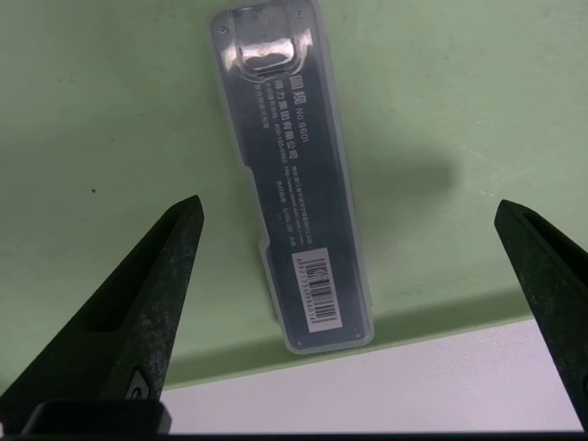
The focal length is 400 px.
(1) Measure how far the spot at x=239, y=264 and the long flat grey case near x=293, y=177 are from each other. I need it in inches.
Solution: 1.9 inches
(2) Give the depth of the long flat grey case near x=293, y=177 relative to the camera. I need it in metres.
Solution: 0.132 metres
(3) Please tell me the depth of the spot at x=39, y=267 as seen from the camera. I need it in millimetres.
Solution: 165 millimetres
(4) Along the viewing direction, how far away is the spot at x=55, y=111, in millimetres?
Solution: 143 millimetres
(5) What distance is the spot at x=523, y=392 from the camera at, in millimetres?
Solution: 179 millimetres
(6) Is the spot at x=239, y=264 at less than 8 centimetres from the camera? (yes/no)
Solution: no
